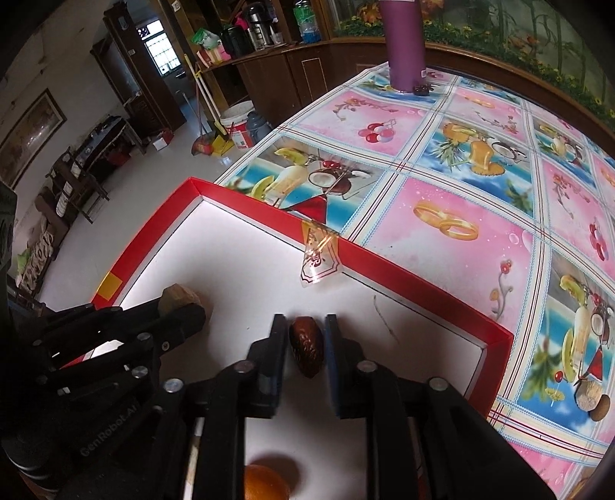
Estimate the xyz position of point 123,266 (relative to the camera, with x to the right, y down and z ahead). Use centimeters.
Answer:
(-15.6, 0.5, 16.1)

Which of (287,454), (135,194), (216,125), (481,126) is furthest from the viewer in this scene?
(135,194)

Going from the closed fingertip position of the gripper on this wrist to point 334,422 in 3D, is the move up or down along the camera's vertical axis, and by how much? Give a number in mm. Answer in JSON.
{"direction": "down", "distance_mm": 47}

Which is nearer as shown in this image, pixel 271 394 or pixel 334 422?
pixel 271 394

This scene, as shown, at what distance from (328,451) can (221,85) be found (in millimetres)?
2093

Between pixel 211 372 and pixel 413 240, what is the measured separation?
0.514ft

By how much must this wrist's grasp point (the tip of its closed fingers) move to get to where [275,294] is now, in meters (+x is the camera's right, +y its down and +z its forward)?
(-0.019, -0.015, 0.015)

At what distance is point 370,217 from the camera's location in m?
0.169

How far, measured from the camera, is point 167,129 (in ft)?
8.105

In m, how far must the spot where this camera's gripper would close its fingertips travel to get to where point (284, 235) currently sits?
0.060

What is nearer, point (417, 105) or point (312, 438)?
point (312, 438)

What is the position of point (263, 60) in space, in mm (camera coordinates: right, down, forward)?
(-232, -1121, 962)

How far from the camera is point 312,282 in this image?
12.2 cm

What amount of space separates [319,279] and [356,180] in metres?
0.111

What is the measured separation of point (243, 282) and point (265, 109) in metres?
1.567

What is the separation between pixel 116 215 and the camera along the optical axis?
1.837m

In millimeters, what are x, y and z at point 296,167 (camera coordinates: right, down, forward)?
(-8, -87, 211)

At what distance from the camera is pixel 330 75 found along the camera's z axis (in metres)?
1.018

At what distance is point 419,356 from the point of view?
0.109m

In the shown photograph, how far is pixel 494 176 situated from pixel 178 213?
297 millimetres

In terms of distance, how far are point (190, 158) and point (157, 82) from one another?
5.610 feet

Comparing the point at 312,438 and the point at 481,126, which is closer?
the point at 312,438

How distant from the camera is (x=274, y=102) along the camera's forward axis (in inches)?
48.90

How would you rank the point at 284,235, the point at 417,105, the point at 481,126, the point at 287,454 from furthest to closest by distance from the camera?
the point at 417,105 → the point at 481,126 → the point at 284,235 → the point at 287,454

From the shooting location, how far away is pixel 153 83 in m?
2.007

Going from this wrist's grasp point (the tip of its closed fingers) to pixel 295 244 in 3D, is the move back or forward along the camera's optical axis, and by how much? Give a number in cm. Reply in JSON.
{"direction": "forward", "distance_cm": 2.4}

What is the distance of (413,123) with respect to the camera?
0.728 feet
